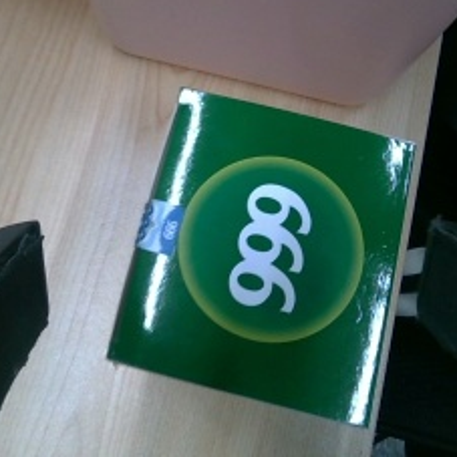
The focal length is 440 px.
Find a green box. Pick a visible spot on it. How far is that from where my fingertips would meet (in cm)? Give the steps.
Where the fingertips would meet: pixel (224, 244), depth ≈ 11.4 cm
Green box: pixel (254, 311), depth ≈ 12.5 cm
Ahead = object depth - fingertip depth = 12.5 - 11.4 = 1.1 cm
Right of the fingertips ≈ 1.0 cm
Down from the fingertips ≈ 2.0 cm
Straight-line distance = √(ahead² + right² + down²) = √(1.1² + 1.0² + 2.0²) = 2.5 cm
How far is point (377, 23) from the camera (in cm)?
15.8
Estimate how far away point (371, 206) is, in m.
0.132
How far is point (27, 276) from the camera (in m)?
0.085
